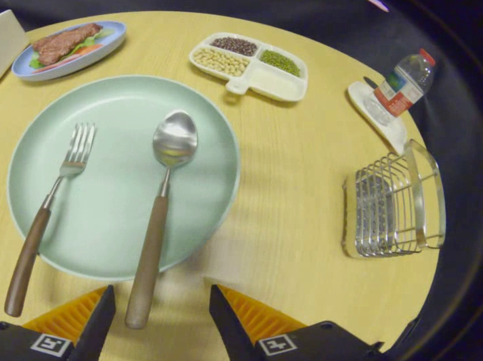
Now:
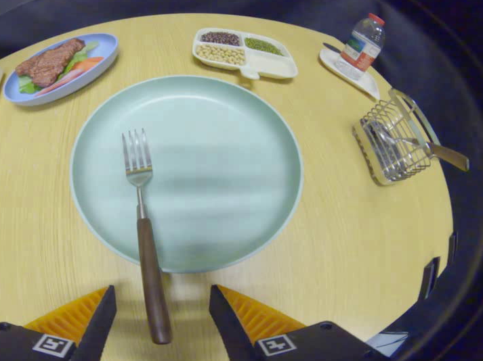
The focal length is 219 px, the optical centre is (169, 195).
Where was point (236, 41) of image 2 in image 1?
[250, 51]
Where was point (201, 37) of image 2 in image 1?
[213, 41]
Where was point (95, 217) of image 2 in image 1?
[18, 195]
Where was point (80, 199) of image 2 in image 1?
[13, 176]
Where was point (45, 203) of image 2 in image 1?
[0, 172]
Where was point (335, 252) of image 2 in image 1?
hidden
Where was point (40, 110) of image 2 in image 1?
[35, 86]
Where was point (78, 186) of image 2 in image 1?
[17, 165]
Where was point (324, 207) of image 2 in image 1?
[249, 258]
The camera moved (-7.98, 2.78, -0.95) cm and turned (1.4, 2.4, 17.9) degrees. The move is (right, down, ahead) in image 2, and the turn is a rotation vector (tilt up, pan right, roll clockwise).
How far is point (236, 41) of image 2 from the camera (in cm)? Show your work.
Same point in image 1: (250, 51)
Lens distortion: too large to triangulate
Estimated depth ~ 26.3 cm
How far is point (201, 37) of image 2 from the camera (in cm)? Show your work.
Same point in image 1: (213, 41)
Lens distortion: too large to triangulate
Estimated depth ~ 27.3 cm
